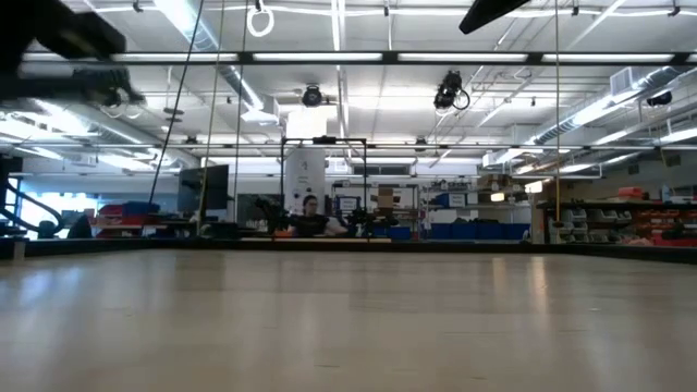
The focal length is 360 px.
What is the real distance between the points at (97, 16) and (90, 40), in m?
0.04
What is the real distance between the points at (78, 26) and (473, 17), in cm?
32.4
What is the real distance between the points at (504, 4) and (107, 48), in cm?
33.7
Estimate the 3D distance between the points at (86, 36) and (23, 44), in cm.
7.4
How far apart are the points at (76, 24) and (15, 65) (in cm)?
8.1
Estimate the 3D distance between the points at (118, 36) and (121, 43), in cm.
0.5
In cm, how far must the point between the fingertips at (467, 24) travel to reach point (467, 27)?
1.9
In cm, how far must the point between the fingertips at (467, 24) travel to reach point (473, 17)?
2.3
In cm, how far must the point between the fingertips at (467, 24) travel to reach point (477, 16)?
2.4
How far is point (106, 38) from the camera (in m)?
0.28
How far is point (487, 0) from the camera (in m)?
0.29
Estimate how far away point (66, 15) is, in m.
0.27
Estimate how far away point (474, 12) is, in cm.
29.6
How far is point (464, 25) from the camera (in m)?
0.34
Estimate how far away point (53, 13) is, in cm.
23.8
